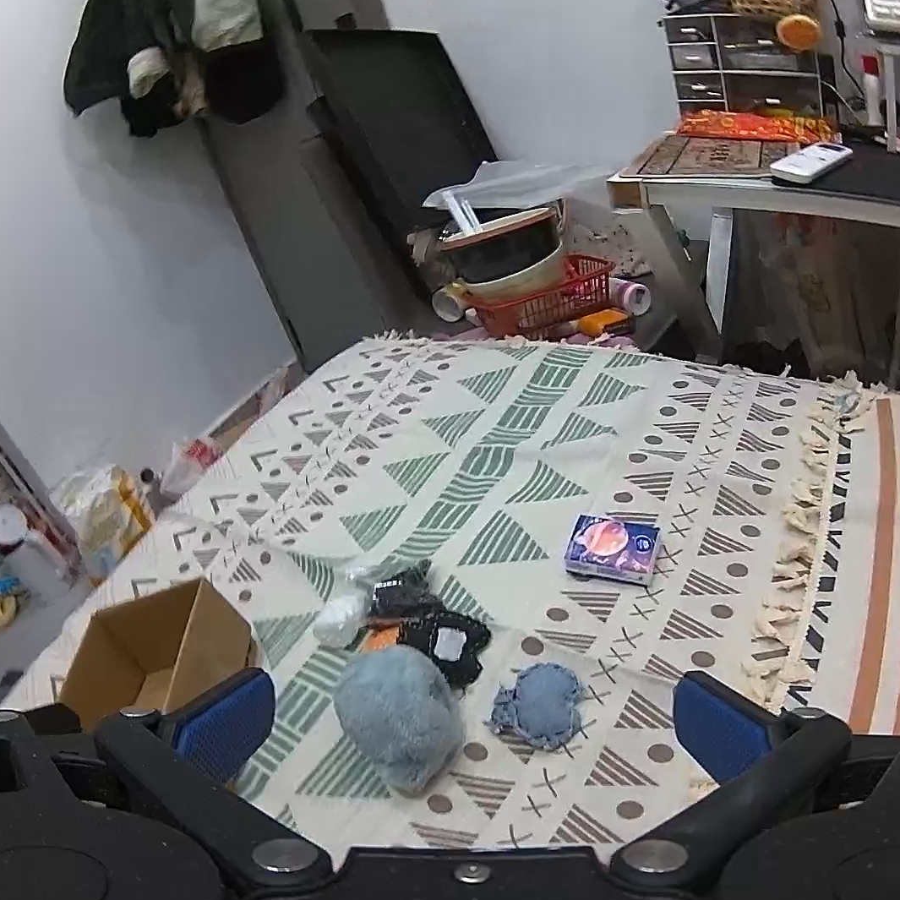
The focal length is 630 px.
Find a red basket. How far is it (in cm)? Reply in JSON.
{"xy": [582, 294], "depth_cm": 83.6}
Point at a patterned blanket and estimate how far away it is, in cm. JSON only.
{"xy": [822, 564], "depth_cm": 44.7}
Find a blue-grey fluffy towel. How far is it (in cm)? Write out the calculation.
Pixel: (395, 702)
Edge pixels: (355, 657), (443, 764)
Apparent size = √((443 - 355)² + (764 - 657)²) = 139 px
Real size ≈ 9.4 cm
Distance = focal length · real size / apparent size = 630 · 9.4 / 139 = 42.6 cm
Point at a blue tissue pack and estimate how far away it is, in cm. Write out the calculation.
Pixel: (606, 546)
Edge pixels: (568, 541), (655, 555)
Apparent size = √((655 - 568)² + (555 - 541)²) = 88 px
Real size ≈ 7.2 cm
Distance = focal length · real size / apparent size = 630 · 7.2 / 88 = 51.5 cm
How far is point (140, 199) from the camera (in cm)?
138.5
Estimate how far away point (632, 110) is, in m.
0.91
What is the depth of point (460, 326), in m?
1.04
